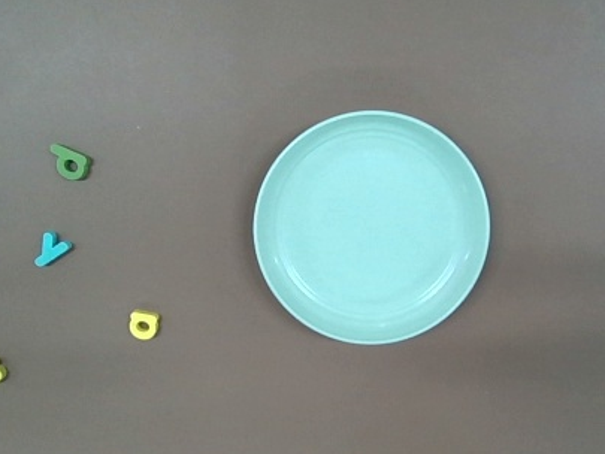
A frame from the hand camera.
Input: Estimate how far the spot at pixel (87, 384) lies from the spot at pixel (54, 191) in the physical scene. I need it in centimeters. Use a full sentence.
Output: The distance separating the spot at pixel (54, 191) and the spot at pixel (87, 384) is roughly 18.3 centimeters.
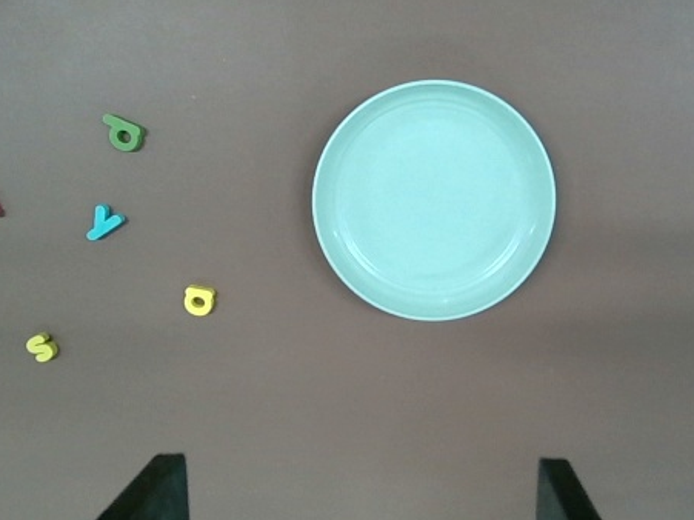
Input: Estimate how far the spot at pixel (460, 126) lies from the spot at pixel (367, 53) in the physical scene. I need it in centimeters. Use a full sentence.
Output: The distance separating the spot at pixel (367, 53) and the spot at pixel (460, 126) is roughly 9.7 centimeters.
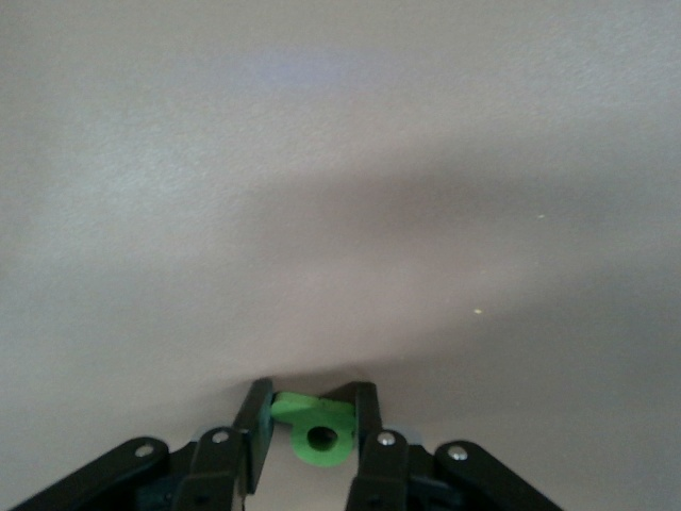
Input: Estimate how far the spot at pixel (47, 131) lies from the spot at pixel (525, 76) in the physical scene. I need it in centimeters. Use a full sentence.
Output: The distance separating the spot at pixel (525, 76) and the spot at pixel (47, 131) is roughly 16.6 centimeters.
